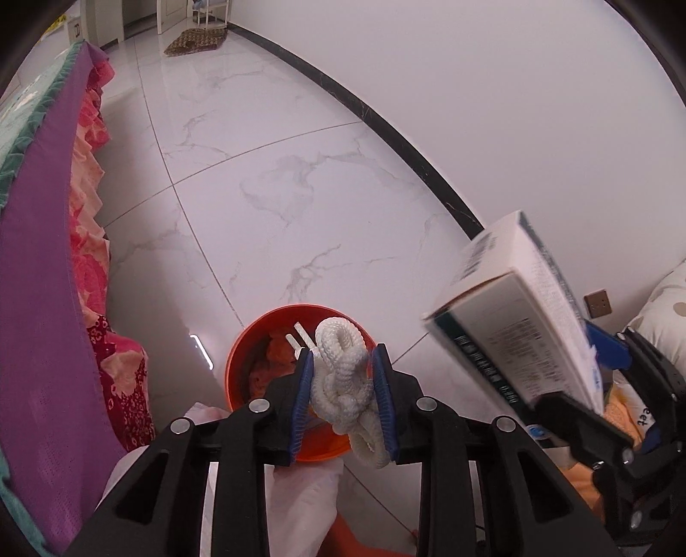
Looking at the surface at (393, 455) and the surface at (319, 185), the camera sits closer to the surface at (393, 455).
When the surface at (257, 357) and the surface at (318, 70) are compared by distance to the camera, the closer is the surface at (257, 357).
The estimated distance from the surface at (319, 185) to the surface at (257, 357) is 54.6 centimetres.
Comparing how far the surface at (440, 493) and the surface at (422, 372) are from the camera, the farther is the surface at (422, 372).
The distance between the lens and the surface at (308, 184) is 76.7 centimetres.
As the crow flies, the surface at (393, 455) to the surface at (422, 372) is 66.4 centimetres.
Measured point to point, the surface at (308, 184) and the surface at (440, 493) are 83.1 centimetres apart.
